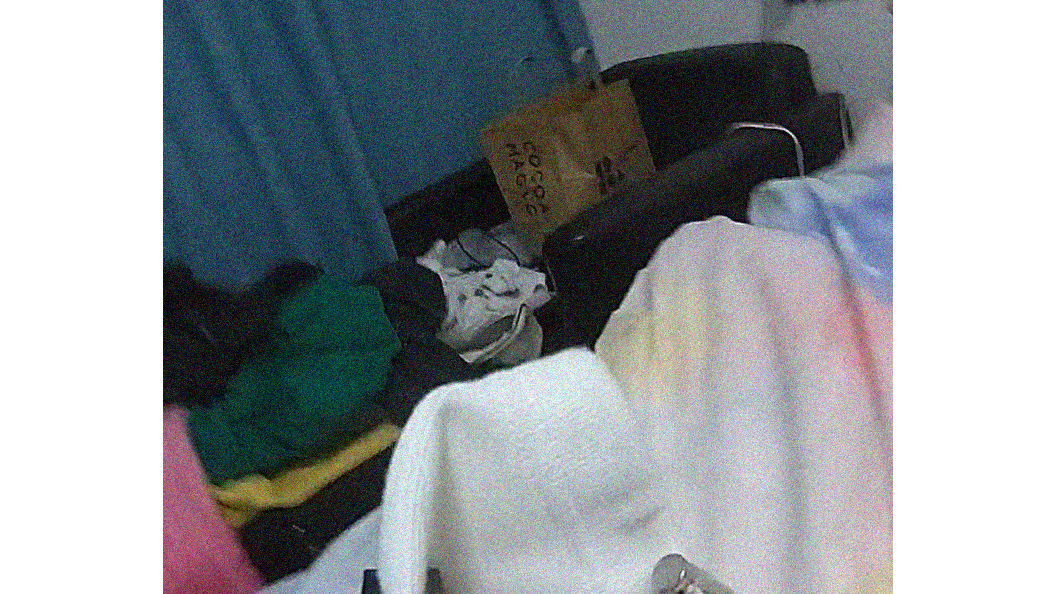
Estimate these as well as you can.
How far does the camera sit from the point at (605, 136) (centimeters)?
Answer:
around 141cm
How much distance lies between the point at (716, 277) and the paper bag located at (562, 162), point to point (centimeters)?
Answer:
around 79cm
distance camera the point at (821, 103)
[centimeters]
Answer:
around 125cm
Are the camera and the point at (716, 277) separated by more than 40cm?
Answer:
yep
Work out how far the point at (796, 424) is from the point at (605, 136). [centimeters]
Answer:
around 106cm
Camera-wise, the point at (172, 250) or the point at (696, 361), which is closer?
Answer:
the point at (696, 361)
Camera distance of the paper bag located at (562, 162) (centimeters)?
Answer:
around 136cm
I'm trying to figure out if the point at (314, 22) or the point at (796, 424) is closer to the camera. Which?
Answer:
the point at (796, 424)
